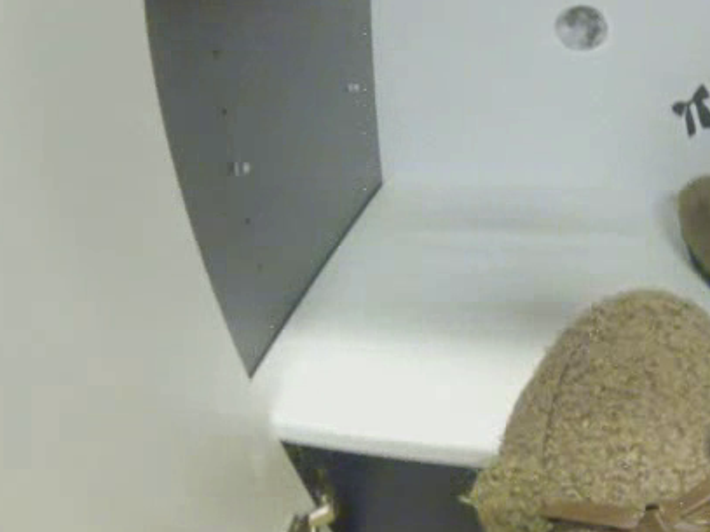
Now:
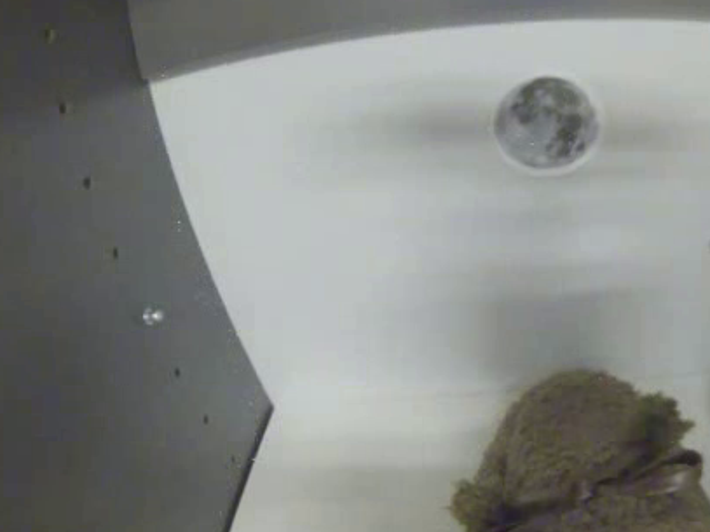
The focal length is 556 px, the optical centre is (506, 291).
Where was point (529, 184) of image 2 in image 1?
[567, 58]
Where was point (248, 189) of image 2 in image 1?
[414, 40]
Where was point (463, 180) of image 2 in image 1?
[532, 51]
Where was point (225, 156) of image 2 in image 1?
[407, 21]
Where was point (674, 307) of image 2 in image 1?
[643, 146]
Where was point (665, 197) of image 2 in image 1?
[640, 76]
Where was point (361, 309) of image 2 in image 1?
[460, 119]
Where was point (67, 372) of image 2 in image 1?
[316, 88]
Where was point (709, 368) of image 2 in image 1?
[665, 197]
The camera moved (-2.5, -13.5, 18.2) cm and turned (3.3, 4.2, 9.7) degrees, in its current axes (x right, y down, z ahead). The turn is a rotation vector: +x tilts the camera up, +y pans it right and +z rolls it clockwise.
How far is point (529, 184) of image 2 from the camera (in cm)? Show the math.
In image 1: (567, 58)
Lens distortion: too large to triangulate
Depth by eye ≈ 22.6 cm
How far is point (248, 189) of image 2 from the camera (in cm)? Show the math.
In image 1: (414, 40)
Lens distortion: too large to triangulate
Depth by eye ≈ 21.9 cm
